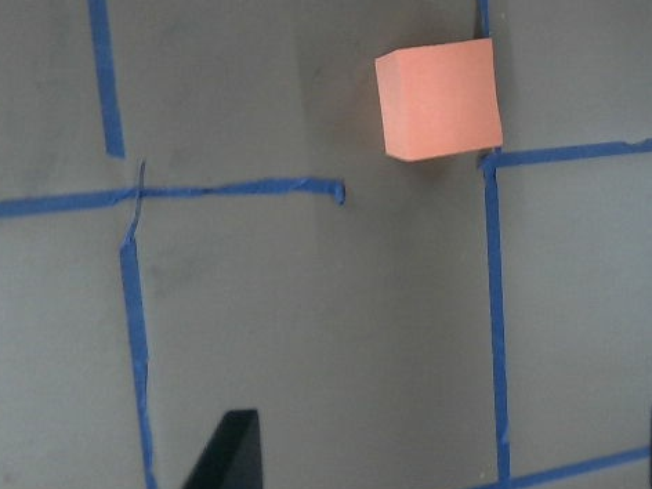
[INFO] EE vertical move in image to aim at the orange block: Up.
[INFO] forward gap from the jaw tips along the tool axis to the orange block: 21.5 centimeters.
